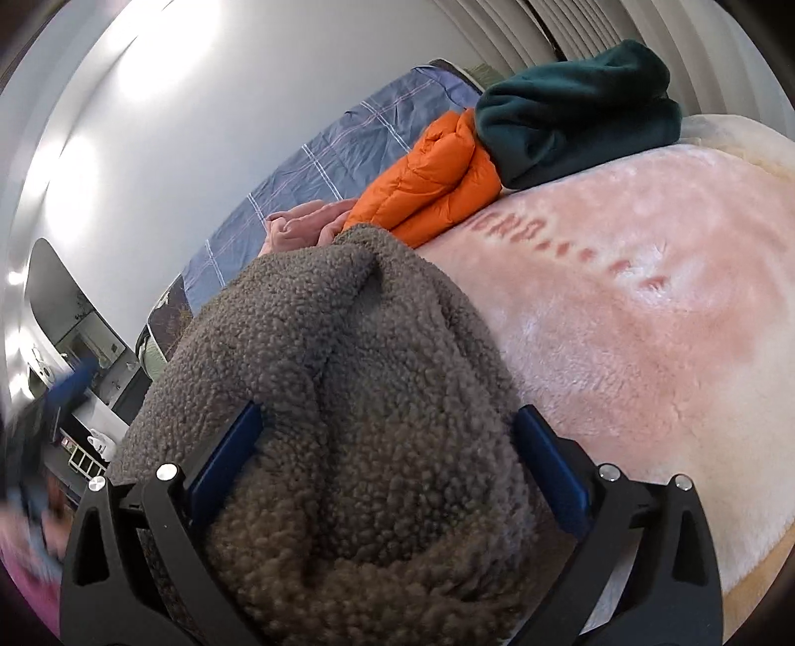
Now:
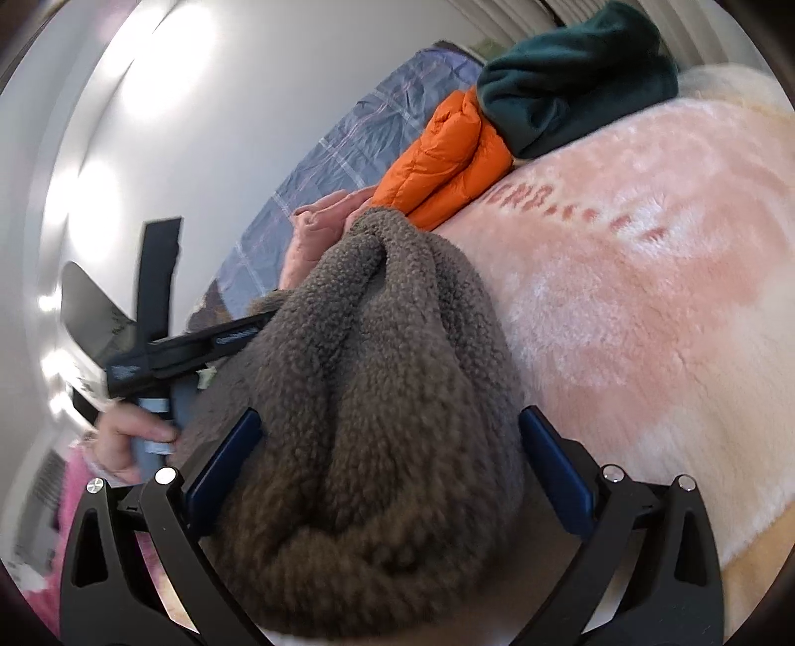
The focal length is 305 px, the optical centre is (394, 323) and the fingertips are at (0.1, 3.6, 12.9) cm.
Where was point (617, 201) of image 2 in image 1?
[616, 243]
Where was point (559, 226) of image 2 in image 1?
[552, 264]
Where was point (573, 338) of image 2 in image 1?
[564, 384]
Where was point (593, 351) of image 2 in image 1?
[585, 399]
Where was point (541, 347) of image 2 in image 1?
[529, 390]
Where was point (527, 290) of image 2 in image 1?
[515, 329]
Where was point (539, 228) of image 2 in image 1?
[529, 263]
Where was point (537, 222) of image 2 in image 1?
[527, 256]
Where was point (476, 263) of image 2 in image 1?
[462, 290]
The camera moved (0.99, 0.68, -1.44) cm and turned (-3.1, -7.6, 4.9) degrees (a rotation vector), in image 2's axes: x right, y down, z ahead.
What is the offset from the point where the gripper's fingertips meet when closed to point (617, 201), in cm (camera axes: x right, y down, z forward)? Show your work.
In image 1: (616, 243)
Lens distortion: too large to triangulate
Depth ≈ 12.9 cm
Right of the camera ≈ 12.8 cm
Down from the camera ≈ -7.0 cm
From the fingertips = (right, down, depth) - fingertips = (12.8, -7.0, 12.9) - (0.1, 3.6, 12.9) = (12.7, -10.6, 0.0) cm
Between the fingers? no
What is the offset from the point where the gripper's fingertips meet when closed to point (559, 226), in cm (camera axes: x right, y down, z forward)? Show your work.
In image 1: (552, 264)
Lens distortion: too large to triangulate
Depth ≈ 16.4 cm
Right of the camera ≈ 10.4 cm
Down from the camera ≈ -6.0 cm
From the fingertips = (right, down, depth) - fingertips = (10.4, -6.0, 16.4) - (0.1, 3.6, 12.9) = (10.3, -9.6, 3.5) cm
Between the fingers? no
